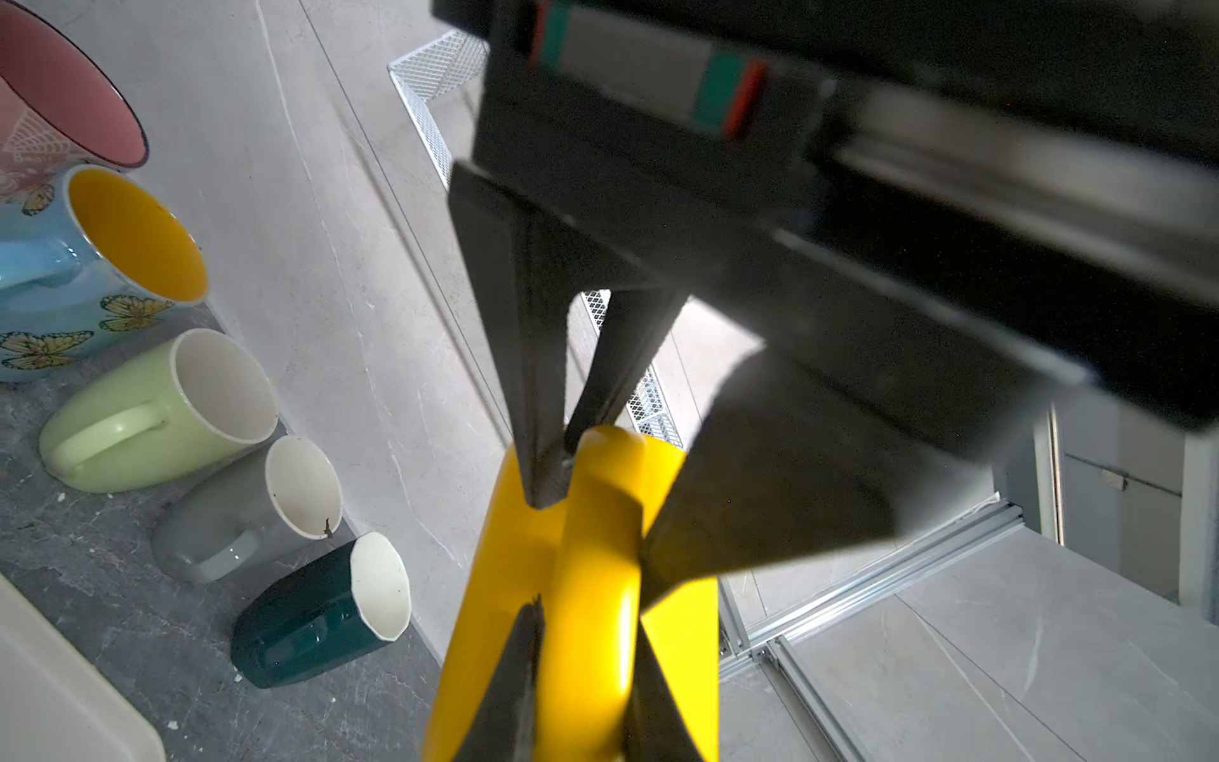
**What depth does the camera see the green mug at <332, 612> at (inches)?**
Somewhere near 12.3 inches.

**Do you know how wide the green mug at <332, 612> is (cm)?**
Best guess: 7.7 centimeters.

